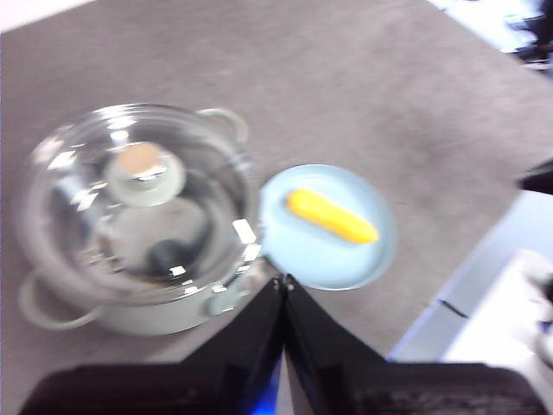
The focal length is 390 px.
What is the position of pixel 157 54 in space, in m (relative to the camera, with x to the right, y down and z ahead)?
(-0.219, -0.269, 0.689)

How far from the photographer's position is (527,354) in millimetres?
529

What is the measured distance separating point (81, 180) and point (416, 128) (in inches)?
21.28

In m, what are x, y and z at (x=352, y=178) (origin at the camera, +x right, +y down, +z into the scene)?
(0.107, -0.045, 0.602)

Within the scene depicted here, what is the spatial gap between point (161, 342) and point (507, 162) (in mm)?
633

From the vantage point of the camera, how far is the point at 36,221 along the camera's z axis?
0.38 metres

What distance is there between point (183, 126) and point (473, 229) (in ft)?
1.51

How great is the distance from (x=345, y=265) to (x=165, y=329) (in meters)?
0.25

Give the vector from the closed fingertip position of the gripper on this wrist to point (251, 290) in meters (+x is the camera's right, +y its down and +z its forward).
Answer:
(-0.041, 0.082, 0.380)

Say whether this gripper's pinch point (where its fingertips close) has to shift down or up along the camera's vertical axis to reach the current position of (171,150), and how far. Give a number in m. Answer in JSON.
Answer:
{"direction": "up", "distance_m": 0.099}

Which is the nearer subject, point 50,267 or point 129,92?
point 50,267

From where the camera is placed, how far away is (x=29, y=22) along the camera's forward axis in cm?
67.7

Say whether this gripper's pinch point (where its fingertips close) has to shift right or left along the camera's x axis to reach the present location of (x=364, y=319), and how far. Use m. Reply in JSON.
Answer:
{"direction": "right", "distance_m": 0.107}

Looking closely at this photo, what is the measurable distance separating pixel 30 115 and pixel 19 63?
0.11 m

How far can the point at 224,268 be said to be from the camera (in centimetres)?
39.1

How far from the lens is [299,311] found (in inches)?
3.98

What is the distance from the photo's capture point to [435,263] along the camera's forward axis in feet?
1.89

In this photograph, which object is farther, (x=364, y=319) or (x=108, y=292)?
(x=364, y=319)

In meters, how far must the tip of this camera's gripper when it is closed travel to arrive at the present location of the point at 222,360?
0.06

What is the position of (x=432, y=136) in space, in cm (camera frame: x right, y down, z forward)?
(26.4, -12.7, 69.8)

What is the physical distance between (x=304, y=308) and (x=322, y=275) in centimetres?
43.7

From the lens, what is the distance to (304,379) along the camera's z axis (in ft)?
0.28

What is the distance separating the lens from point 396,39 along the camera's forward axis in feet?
2.67

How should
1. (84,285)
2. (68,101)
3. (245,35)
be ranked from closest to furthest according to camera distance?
(84,285) < (68,101) < (245,35)

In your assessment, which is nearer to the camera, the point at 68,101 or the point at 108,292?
the point at 108,292

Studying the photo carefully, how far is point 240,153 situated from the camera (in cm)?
45.8

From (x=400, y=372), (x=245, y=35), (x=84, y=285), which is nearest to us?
(x=400, y=372)
